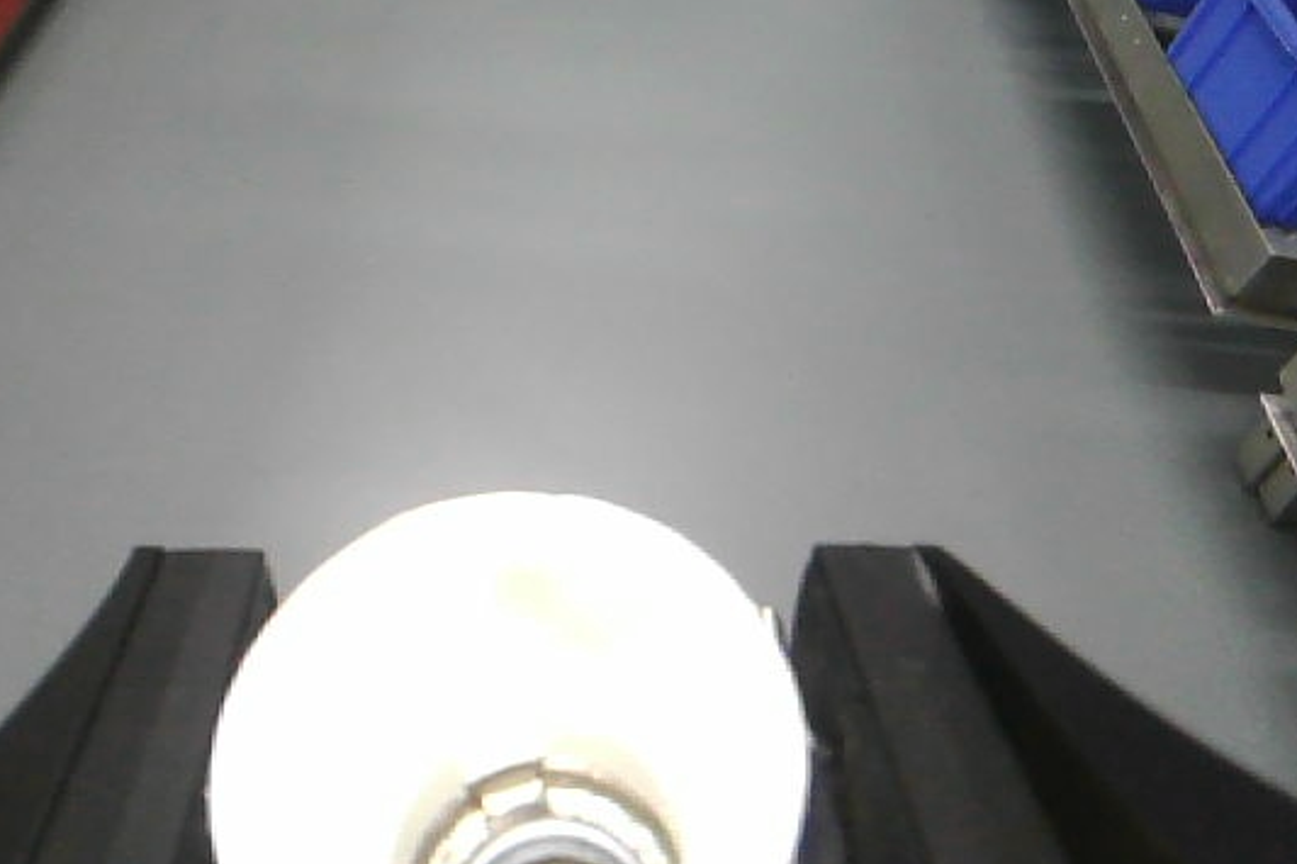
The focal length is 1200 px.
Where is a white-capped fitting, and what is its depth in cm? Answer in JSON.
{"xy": [517, 716], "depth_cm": 12.8}
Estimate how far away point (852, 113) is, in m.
1.99
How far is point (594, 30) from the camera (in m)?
2.12
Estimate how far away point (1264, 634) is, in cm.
139.0
